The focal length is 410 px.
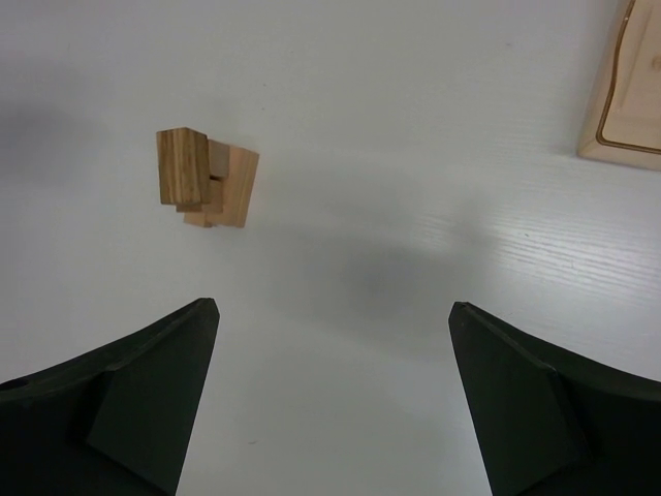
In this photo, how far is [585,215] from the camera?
1.039 ft

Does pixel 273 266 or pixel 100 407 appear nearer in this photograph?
pixel 100 407

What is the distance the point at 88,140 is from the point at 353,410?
1.364 ft

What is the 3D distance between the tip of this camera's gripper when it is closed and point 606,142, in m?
0.225

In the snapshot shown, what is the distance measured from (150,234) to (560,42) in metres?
0.424

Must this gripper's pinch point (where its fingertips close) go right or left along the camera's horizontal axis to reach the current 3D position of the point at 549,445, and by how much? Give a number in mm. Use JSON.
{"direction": "right", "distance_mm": 45}

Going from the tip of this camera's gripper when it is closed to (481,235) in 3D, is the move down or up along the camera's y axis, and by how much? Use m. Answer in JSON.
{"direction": "up", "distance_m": 0.037}

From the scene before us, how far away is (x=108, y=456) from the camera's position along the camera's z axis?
79 mm

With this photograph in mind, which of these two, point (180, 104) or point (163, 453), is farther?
point (180, 104)

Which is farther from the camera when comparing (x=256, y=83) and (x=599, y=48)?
(x=256, y=83)

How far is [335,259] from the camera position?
379 mm

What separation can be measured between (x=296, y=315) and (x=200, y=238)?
131mm

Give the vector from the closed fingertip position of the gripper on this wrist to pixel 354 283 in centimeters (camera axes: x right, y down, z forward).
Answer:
(1.8, 0.7, 22.6)

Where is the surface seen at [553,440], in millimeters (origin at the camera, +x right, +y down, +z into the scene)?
(42, 36, 78)

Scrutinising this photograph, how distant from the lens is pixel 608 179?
31.1cm

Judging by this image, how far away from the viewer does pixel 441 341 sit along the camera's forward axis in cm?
35.4

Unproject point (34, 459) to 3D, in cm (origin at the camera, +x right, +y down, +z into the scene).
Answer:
(-4.6, 3.1, 6.1)

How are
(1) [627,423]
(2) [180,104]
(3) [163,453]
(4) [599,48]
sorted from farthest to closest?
(2) [180,104]
(4) [599,48]
(3) [163,453]
(1) [627,423]

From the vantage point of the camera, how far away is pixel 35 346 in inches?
19.70

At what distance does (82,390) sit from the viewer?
0.233 feet

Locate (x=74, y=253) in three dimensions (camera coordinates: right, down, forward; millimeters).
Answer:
(-310, 1, 473)

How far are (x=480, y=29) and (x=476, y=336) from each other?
307 millimetres

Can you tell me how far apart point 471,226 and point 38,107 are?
20.16 inches

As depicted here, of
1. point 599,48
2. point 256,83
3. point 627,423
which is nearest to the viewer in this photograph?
point 627,423

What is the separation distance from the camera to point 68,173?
0.470 m

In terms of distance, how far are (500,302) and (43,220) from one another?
0.519m

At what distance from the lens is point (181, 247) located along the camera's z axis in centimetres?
42.9
